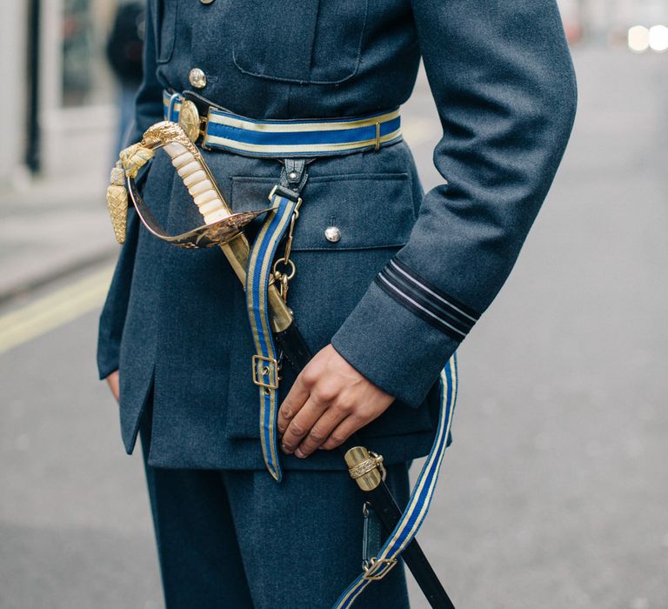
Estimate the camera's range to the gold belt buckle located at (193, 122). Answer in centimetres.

168.6 centimetres

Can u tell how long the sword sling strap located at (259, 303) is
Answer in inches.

13.3 inches

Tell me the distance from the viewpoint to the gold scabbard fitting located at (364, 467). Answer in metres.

1.631 metres

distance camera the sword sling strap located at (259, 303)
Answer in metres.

1.617 metres

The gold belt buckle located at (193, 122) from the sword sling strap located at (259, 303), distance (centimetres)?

22.6 centimetres

